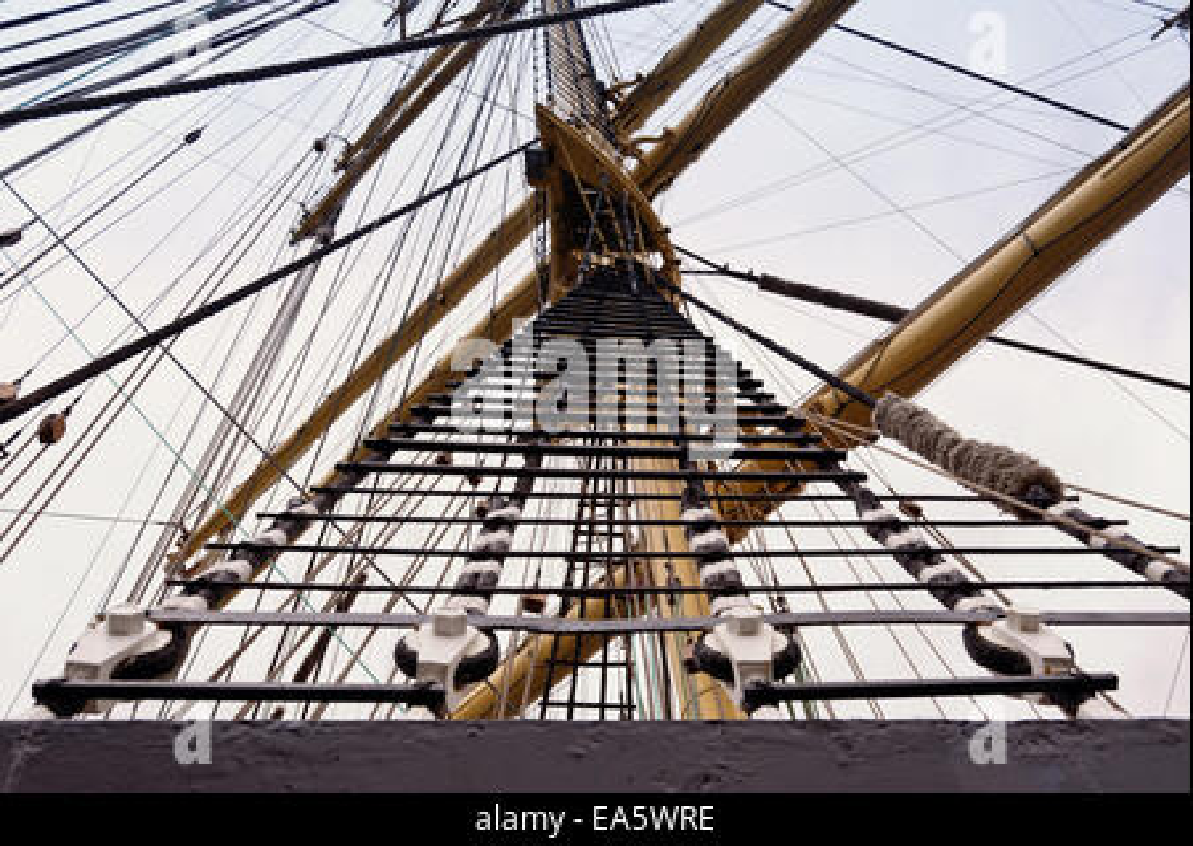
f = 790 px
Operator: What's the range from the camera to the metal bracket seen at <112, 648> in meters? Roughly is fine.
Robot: 1.5
